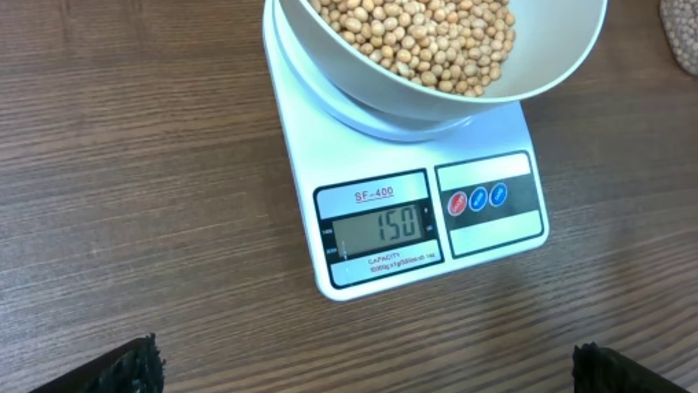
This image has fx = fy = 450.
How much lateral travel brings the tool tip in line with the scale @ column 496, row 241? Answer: right 7.2 cm
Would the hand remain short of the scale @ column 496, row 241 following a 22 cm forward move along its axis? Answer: nope
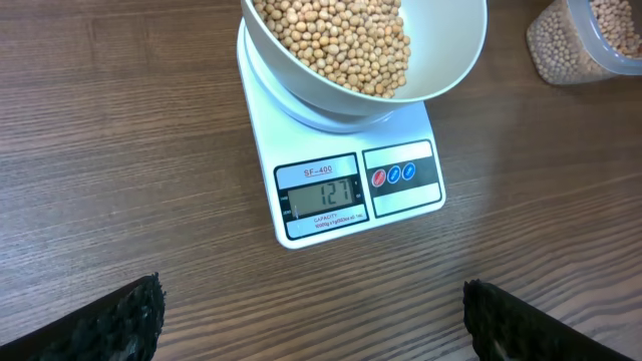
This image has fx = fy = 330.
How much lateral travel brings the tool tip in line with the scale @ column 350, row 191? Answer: right 2.3 cm
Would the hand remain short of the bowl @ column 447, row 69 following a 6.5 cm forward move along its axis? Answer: yep
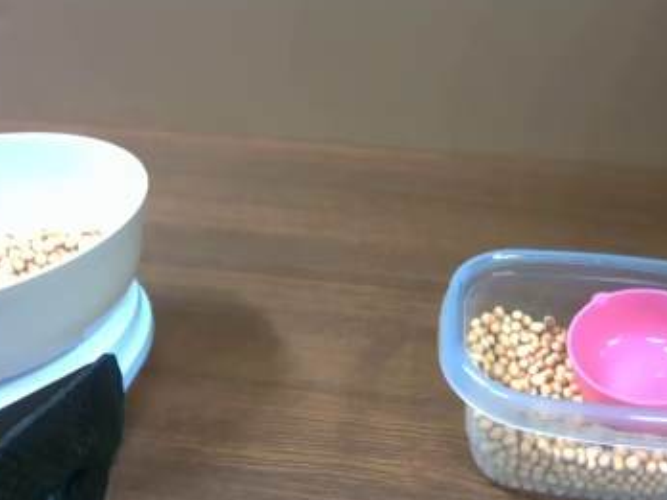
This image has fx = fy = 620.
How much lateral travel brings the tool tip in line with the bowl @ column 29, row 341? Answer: left 17.4 cm
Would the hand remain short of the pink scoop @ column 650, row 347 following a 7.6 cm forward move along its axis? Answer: yep
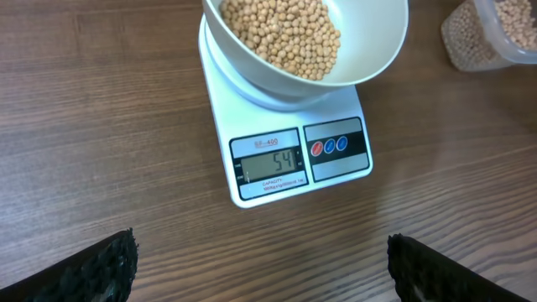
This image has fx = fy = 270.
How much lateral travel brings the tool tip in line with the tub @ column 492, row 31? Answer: right 25.1 cm
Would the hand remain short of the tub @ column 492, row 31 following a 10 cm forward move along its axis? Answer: yep
